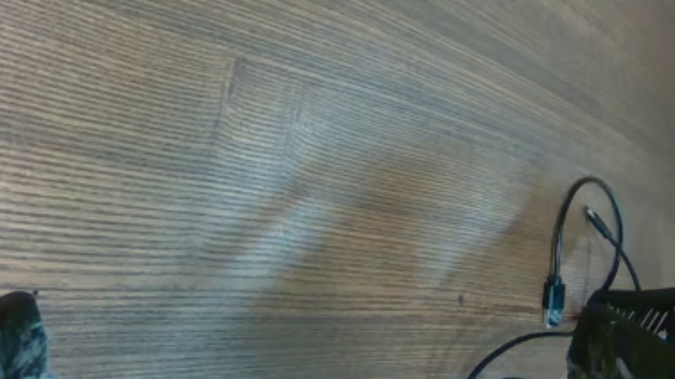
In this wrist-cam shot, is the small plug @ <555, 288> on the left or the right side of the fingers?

Right

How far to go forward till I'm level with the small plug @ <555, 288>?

24.3 cm

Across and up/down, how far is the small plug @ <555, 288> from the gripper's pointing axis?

Right by 16.8 cm, then down by 21.1 cm

